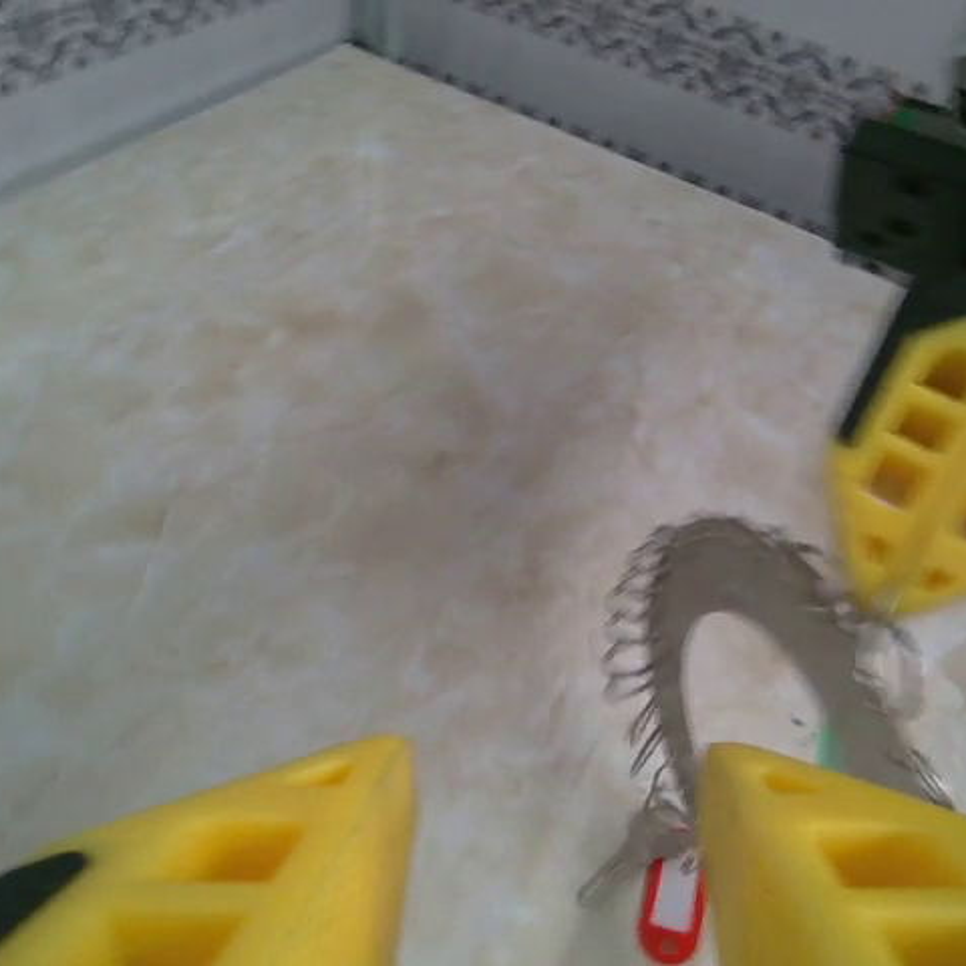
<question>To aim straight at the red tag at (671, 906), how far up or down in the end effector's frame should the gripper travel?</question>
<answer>Estimate: 198 millimeters down.</answer>
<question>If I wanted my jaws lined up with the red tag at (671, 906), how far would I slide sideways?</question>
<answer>From here, 43 millimeters right.</answer>
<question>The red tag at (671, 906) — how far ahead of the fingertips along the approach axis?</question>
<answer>128 millimeters along the approach axis.</answer>
